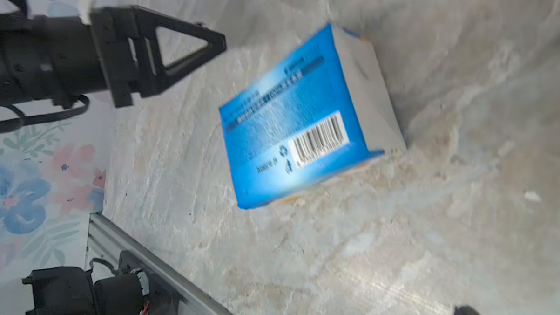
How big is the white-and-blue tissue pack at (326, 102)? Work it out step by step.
Actual size ≈ 14.9 cm
Edges: (225, 143), (383, 80)
Apparent size = √((383 − 225)² + (143 − 80)²) = 170 px
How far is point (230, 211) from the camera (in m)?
0.39
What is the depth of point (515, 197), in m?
0.20
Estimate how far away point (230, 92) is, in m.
0.41
